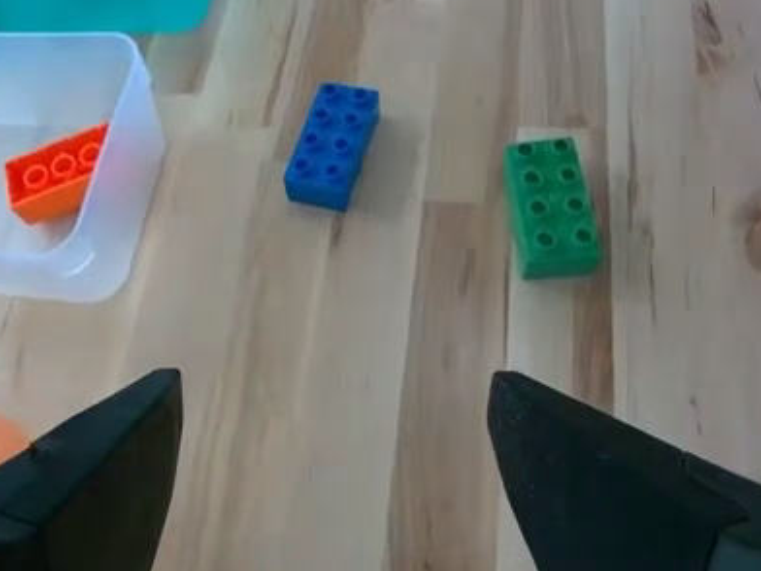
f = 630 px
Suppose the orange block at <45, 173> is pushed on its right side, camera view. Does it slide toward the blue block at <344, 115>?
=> no
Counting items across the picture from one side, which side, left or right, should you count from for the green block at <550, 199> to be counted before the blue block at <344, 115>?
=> right
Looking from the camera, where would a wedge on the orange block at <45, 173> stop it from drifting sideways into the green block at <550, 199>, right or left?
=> right
